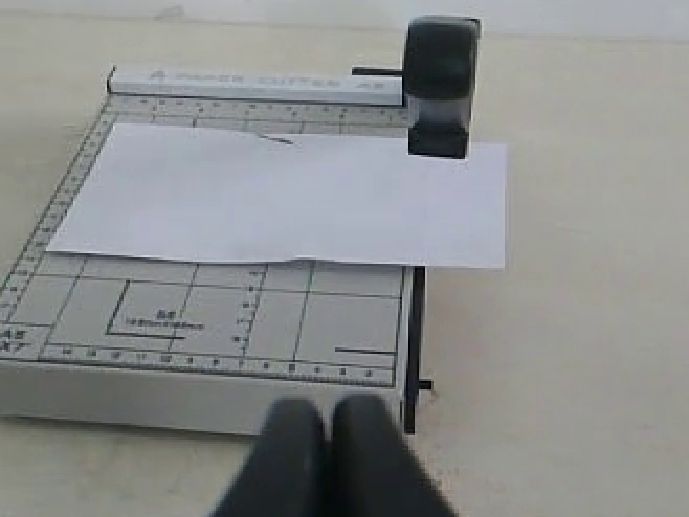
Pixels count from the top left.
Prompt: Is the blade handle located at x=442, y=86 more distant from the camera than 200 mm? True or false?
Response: true

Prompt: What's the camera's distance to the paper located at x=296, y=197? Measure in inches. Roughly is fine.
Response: 19 in

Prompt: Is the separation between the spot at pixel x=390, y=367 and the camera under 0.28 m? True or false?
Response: false

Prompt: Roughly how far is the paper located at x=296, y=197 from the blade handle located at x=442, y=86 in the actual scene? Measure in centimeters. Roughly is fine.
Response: 16 cm

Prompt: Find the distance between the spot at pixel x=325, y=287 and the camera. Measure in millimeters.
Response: 437 mm

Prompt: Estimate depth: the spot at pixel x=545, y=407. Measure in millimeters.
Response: 434 mm

